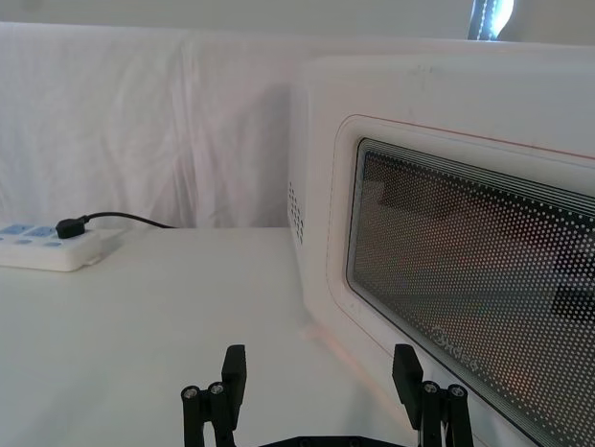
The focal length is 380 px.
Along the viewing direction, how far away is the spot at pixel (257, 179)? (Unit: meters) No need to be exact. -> 0.67 m
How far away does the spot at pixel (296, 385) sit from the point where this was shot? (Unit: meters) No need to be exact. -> 0.31 m
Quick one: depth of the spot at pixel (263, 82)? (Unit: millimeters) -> 618 mm
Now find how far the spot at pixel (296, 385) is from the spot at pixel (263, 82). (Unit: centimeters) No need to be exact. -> 48 cm
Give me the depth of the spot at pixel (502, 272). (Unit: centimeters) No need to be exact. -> 19 cm
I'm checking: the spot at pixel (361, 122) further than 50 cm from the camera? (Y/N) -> N
